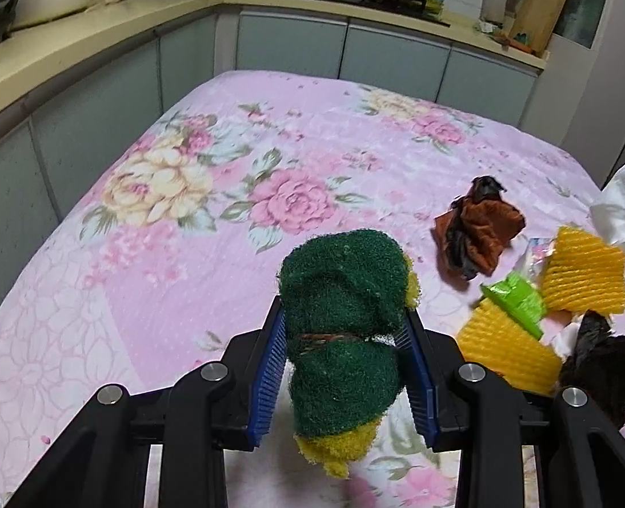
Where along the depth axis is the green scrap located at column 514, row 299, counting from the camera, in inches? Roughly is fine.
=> 9in.
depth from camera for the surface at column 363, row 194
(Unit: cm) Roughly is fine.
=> 32cm.
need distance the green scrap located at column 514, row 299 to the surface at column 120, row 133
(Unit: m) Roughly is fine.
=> 0.69m.
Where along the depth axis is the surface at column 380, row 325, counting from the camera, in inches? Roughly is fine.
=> 4in.
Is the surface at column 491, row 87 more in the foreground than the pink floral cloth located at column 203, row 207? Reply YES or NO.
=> NO.
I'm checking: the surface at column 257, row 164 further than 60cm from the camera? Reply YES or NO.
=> NO.
